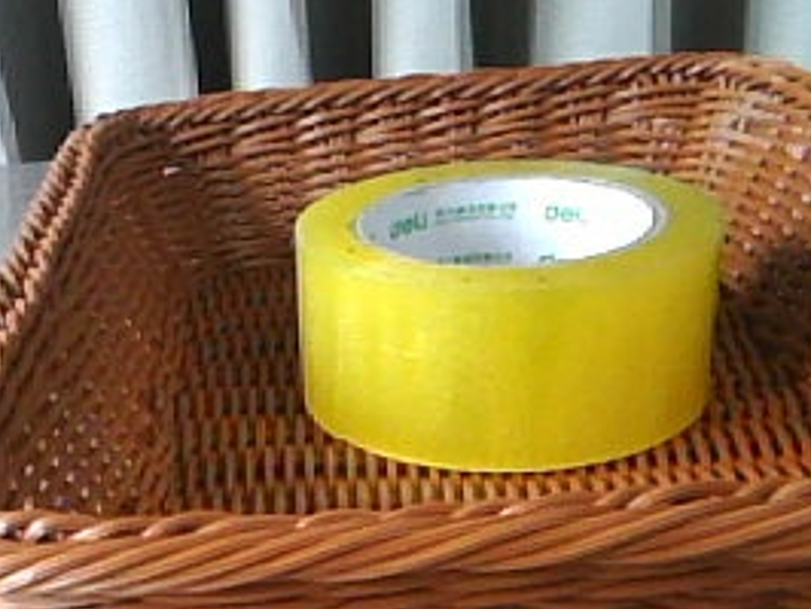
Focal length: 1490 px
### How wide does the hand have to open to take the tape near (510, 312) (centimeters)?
10.7cm.

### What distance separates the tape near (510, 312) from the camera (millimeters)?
356mm.

